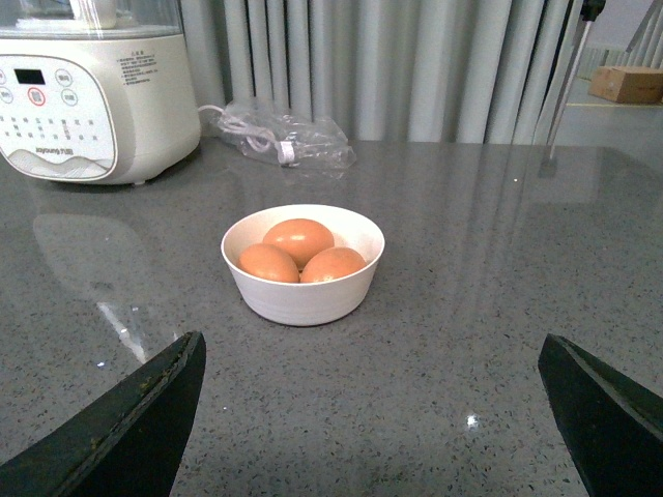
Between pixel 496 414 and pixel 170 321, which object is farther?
pixel 170 321

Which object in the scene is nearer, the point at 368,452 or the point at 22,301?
the point at 368,452

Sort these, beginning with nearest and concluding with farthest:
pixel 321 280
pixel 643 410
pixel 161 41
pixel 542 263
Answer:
pixel 643 410 < pixel 321 280 < pixel 542 263 < pixel 161 41

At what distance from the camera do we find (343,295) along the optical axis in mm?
277

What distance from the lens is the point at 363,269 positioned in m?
0.272

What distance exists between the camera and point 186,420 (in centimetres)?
9.1

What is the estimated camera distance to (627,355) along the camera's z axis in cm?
27.1

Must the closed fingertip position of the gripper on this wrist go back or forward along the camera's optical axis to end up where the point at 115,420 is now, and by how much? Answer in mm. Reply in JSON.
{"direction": "back", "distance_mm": 32}

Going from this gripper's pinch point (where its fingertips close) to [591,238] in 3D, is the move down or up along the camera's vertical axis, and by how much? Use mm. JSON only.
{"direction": "up", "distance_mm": 37}

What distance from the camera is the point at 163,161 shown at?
1.699 feet

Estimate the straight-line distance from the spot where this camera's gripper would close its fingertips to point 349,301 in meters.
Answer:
0.188

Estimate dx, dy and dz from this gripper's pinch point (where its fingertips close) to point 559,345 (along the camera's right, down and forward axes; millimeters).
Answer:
(44, -1, -7)

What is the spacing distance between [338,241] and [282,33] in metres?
0.464

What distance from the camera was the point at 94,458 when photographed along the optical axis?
0.062m

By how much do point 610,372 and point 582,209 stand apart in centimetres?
45.7

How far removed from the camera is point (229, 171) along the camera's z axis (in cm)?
57.1

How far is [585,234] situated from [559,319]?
0.161 m

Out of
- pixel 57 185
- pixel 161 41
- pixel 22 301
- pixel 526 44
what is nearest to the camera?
pixel 22 301

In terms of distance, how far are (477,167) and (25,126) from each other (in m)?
0.567

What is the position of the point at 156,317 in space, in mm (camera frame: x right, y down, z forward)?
(-129, 47, 302)

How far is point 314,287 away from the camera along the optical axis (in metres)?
0.259

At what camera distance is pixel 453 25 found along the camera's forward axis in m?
0.625

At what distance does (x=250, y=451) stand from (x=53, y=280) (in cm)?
24.7

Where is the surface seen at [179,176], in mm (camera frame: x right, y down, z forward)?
(-204, -104, 553)

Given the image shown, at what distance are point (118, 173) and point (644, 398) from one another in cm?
52.4

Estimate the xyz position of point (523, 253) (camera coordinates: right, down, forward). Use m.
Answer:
(0.180, 0.000, 0.386)
